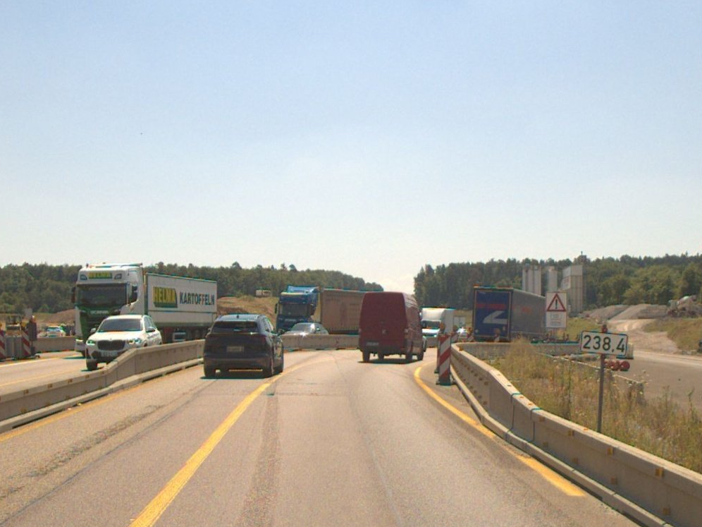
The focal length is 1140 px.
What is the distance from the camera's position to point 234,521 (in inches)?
336

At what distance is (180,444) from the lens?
44.6ft

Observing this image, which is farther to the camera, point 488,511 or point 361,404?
point 361,404

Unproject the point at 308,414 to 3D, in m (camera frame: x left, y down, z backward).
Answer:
(0.69, 2.31, -18.22)

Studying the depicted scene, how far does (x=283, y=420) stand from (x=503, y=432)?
3412 mm

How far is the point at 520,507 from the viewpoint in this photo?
9.43 m

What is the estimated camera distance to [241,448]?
1327 centimetres

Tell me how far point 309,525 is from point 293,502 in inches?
41.8

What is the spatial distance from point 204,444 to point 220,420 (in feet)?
10.7

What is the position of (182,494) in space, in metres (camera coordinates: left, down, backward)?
(1.47, 1.91, -9.81)

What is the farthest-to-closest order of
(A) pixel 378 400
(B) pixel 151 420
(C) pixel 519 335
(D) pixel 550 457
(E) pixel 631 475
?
(C) pixel 519 335 → (A) pixel 378 400 → (B) pixel 151 420 → (D) pixel 550 457 → (E) pixel 631 475

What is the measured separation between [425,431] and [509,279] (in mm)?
58070

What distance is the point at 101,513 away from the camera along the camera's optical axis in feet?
29.0

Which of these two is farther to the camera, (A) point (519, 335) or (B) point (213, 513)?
(A) point (519, 335)

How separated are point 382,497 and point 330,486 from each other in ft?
2.57

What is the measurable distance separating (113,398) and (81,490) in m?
11.9

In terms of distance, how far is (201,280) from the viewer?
6050cm

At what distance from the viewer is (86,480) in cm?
1047

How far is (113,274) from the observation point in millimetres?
50091

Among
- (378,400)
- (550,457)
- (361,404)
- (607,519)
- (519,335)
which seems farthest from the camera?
(519,335)

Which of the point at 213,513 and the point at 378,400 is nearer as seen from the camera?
the point at 213,513

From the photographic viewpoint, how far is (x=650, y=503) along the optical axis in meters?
9.00

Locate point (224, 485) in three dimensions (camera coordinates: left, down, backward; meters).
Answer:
(1.16, 1.94, -10.38)
